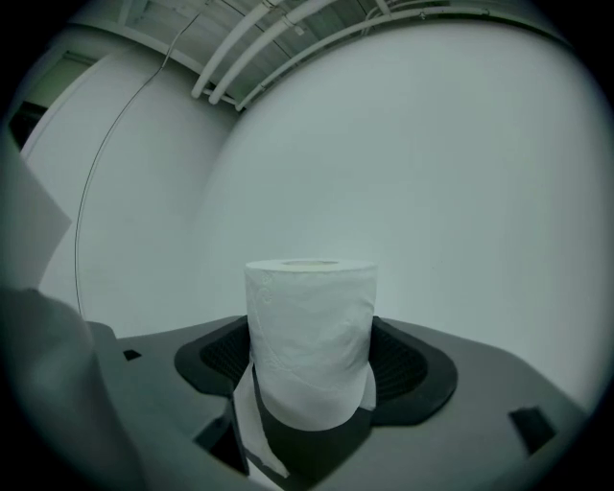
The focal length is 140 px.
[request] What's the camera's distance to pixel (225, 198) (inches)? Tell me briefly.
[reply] The range from the camera to pixel (225, 198) is 18.6 inches.
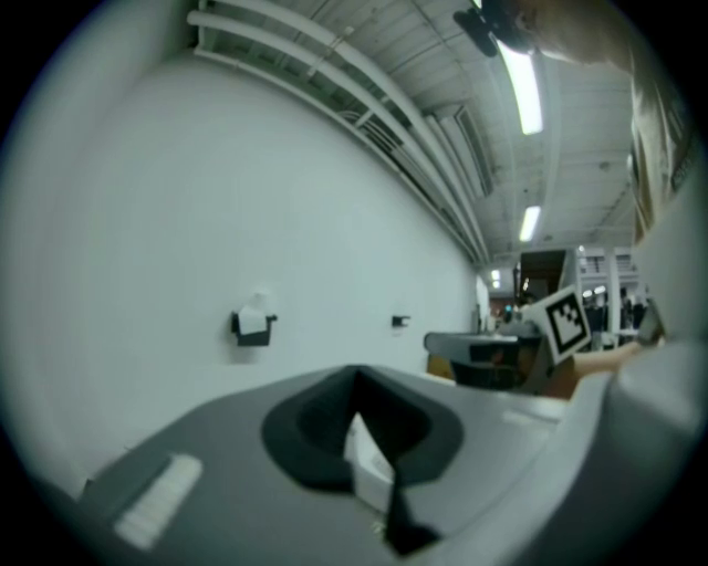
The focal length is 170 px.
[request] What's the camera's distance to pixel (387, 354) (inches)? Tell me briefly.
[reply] The range from the camera to pixel (387, 354) is 50.7 inches.
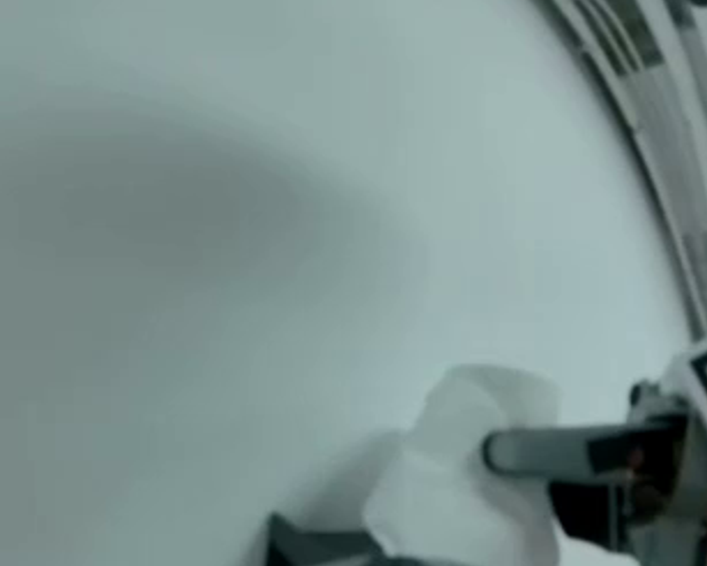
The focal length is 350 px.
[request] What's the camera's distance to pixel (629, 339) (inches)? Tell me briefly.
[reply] The range from the camera to pixel (629, 339) is 29.7 inches.
